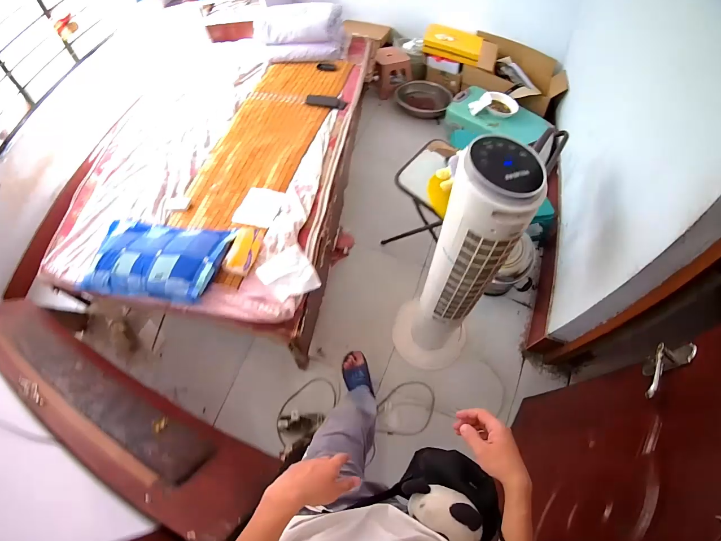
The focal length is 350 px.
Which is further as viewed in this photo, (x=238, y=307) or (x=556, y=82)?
(x=556, y=82)

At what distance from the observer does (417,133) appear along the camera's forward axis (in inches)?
82.16

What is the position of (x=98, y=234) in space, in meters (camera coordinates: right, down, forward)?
(-1.182, -0.197, 1.258)

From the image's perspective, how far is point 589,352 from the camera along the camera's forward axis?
4.226 feet

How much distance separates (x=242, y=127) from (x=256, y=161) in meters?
0.265

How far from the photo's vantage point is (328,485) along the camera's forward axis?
0.396 meters

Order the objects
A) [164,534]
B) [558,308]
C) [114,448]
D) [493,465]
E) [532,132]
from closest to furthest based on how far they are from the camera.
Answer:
[493,465], [164,534], [114,448], [558,308], [532,132]

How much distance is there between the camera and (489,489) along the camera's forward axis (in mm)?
478

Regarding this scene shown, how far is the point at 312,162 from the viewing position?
1385mm

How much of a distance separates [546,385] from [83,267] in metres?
2.119

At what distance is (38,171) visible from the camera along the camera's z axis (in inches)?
60.27

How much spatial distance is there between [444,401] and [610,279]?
826mm

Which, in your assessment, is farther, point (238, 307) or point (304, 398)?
point (304, 398)

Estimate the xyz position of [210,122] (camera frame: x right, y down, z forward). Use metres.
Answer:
(-0.726, -0.766, 1.529)

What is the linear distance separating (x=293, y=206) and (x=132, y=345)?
3.623ft

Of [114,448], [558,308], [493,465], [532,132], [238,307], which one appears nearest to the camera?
[493,465]

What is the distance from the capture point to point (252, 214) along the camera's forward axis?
50.23 inches

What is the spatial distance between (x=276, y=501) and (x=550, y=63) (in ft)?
9.211

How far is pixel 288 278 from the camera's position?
1.116 meters

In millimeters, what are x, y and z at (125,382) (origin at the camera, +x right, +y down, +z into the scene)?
(-746, 352, 886)

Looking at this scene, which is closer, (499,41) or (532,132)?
(532,132)

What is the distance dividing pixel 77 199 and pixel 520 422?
8.077ft

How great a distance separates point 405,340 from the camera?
4.852 feet
